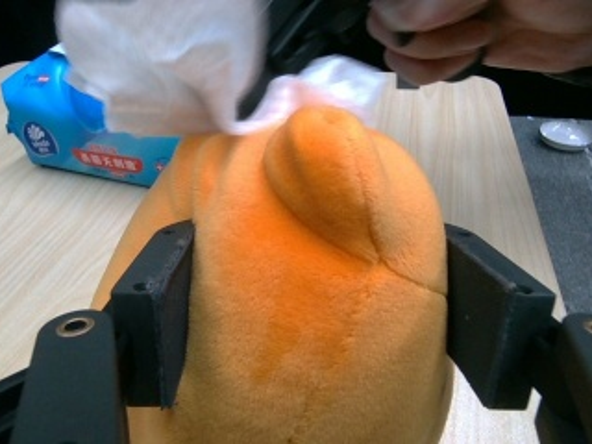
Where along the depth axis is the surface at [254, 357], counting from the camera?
About 77 mm.
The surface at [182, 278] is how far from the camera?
About 78 mm.
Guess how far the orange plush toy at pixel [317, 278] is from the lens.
About 80 mm.
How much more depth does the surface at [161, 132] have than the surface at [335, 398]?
About 29 mm.
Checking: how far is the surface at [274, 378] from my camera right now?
About 76 mm.
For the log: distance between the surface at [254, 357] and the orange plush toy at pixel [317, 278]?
About 20 mm.
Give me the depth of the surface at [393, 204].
About 84 mm.
